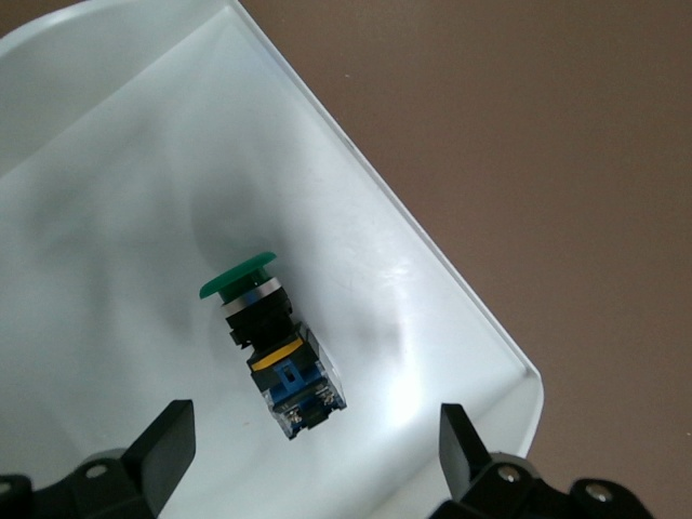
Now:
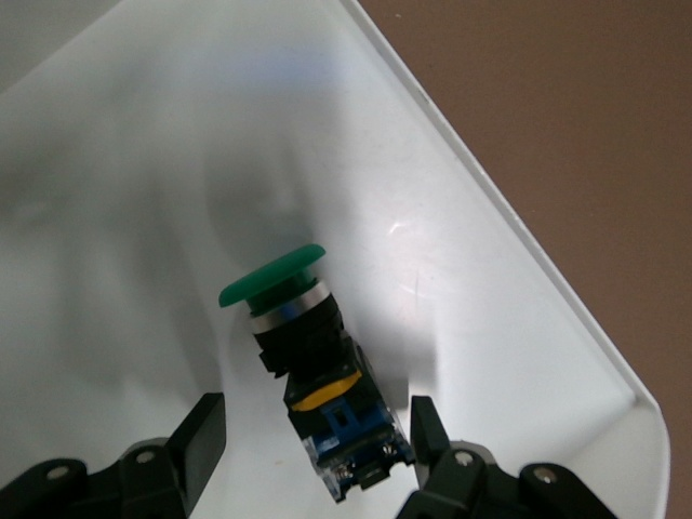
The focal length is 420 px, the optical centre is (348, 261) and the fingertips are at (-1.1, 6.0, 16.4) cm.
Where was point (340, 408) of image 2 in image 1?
[288, 368]
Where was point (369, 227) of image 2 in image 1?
[314, 240]
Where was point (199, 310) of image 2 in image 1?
[186, 303]
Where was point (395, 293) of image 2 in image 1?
[335, 288]
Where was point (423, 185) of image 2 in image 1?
[354, 208]
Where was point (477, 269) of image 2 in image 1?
[397, 270]
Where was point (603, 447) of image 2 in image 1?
[502, 407]
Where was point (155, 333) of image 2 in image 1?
[152, 322]
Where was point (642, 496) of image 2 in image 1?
[519, 435]
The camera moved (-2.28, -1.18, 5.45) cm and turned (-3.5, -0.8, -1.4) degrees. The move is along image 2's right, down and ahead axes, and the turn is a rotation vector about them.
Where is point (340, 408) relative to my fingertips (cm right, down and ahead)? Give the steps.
In image 1: (288, 368)
Lens distortion: small
Without the rotation = (288, 368) rotated by (3.5, 0.8, 1.4) degrees = (292, 339)
Shift in y = 339 - 408 = -69 px
Pixels from centre = 339 - 261 = 78 px
Depth = (focal length * move down - pixels from centre * move ahead) / shift = (420 * (-1.18) - 78 * 5.45) / (-69) = (-495.6 - 425.1) / (-69) = -920.7 / (-69) = 13.3 cm
Right of the camera = (x - centre x) * depth / focal length = (340 - 348) * 13.3 / 420 = -0.3 cm
Down from the camera = (y - centre y) * depth / focal length = (408 - 261) * 13.3 / 420 = 4.7 cm
From the fingertips = (right, down, depth) - fingertips = (-0.3, 4.7, 13.3) - (-1.1, 6.0, 16.4) = (0.8, -1.3, -3.1) cm
Between the fingers? maybe
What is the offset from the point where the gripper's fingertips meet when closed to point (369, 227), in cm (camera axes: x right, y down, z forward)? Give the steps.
In image 1: (314, 240)
Lens distortion: small
Without the rotation = (314, 240) rotated by (3.5, 0.8, 1.4) degrees = (321, 213)
Shift in x = 321 - 369 = -48 px
Pixels from centre = 321 - 348 = -27 px
Depth = (focal length * move right - pixels from centre * move ahead) / shift = (420 * (-2.28) - (-27) * 5.45) / (-48) = (-957.6 - (-147.15)) / (-48) = -810.45 / (-48) = 16.9 cm
Right of the camera = (x - centre x) * depth / focal length = (369 - 348) * 16.9 / 420 = 0.8 cm
Down from the camera = (y - centre y) * depth / focal length = (227 - 261) * 16.9 / 420 = -1.4 cm
From the fingertips = (right, down, depth) - fingertips = (0.8, -1.4, 16.9) - (-1.1, 6.0, 16.4) = (1.9, -7.4, 0.5) cm
Between the fingers? no
